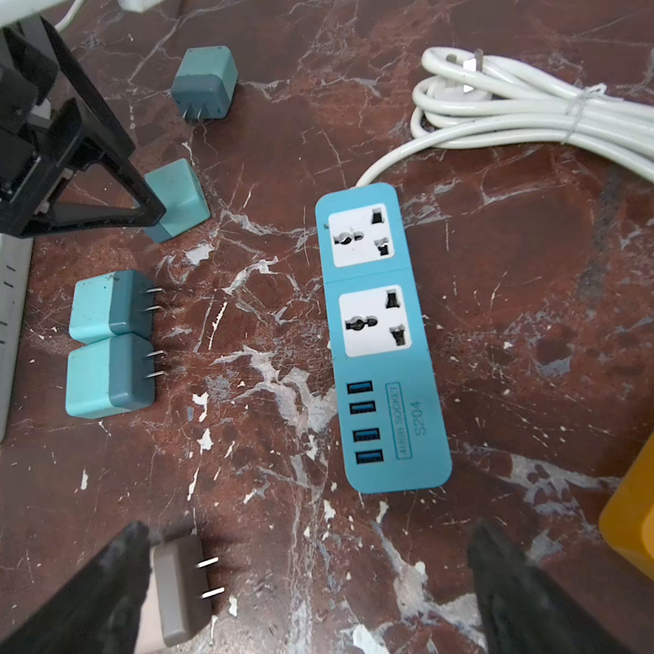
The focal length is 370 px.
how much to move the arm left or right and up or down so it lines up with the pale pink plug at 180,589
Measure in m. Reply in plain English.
Correction is 0.062 meters left and 0.097 meters down.
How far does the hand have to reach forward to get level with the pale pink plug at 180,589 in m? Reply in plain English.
Looks like 0.044 meters.
